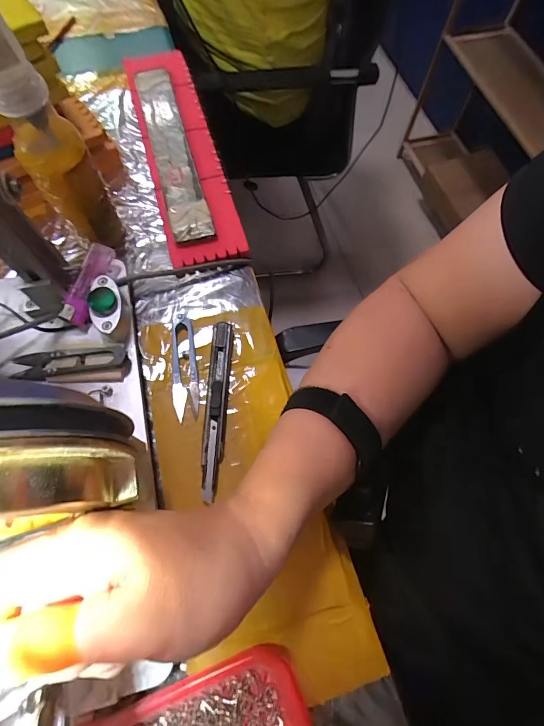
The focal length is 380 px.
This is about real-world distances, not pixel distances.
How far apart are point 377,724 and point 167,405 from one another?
0.277 metres

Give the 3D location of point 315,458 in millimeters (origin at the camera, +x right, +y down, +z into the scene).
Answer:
(25, 55, 219)

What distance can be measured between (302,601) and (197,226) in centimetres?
35.6

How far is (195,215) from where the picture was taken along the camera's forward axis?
0.404 meters

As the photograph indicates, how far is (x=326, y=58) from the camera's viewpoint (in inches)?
31.13

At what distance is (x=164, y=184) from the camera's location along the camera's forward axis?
42.6 cm

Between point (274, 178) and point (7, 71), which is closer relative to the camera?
point (7, 71)

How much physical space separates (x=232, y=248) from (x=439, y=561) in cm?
35.3

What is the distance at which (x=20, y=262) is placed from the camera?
298 mm

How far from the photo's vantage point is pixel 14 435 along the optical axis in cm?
13.7

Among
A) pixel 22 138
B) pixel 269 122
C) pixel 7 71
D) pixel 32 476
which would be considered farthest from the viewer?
pixel 269 122

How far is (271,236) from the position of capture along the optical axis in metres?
1.142

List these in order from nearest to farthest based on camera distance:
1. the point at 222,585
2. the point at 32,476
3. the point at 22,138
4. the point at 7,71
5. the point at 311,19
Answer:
1. the point at 32,476
2. the point at 222,585
3. the point at 7,71
4. the point at 22,138
5. the point at 311,19

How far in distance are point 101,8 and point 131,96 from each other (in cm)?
25.3

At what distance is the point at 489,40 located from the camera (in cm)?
117.3

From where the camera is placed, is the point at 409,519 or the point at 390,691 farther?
the point at 409,519

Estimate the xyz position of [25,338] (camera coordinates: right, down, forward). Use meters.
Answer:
(-0.224, -0.023, 0.345)

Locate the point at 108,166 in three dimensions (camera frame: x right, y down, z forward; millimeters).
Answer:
(-191, -228, 442)

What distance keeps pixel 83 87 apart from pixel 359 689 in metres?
0.723

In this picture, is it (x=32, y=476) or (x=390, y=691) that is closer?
(x=32, y=476)

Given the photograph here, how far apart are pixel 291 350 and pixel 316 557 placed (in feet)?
1.011

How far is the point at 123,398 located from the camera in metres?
0.325

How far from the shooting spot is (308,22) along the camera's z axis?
0.702 metres
